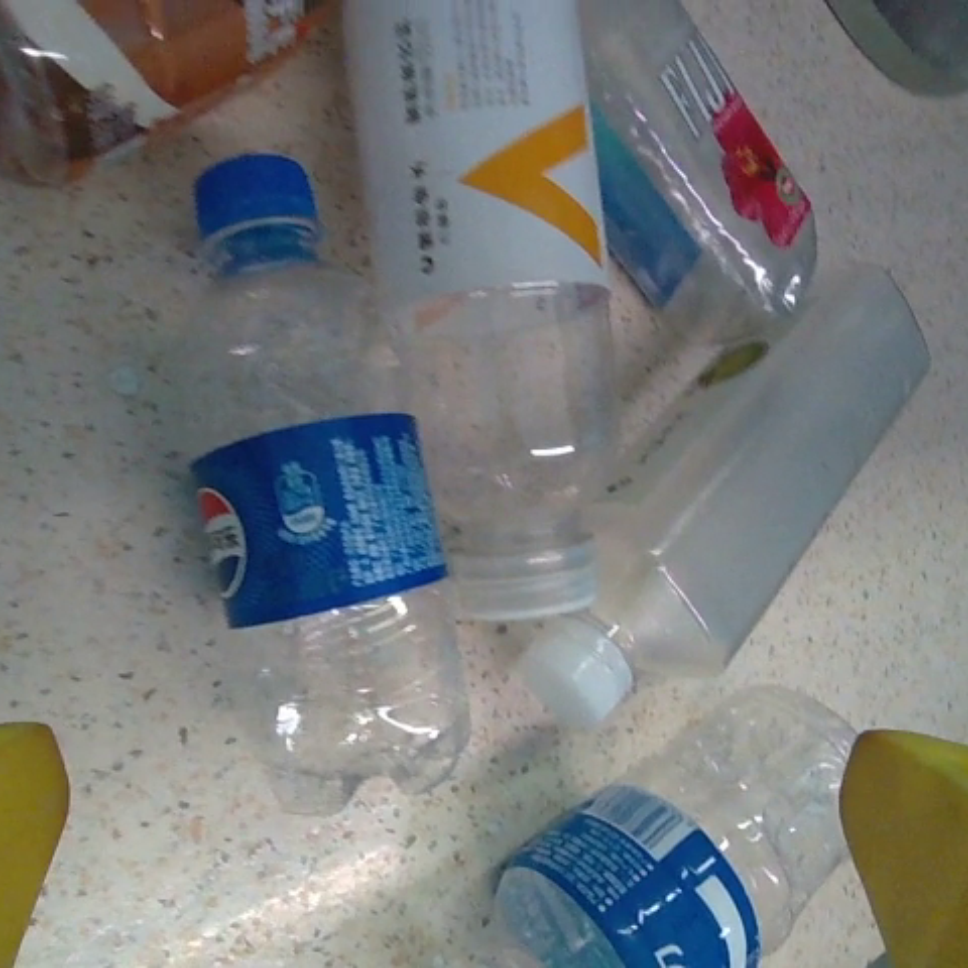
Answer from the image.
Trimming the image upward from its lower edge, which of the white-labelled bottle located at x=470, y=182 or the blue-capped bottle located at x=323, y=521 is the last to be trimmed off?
the white-labelled bottle

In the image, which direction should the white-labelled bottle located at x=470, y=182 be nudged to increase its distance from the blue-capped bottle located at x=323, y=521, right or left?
right

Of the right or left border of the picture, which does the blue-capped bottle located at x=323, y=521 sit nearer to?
left

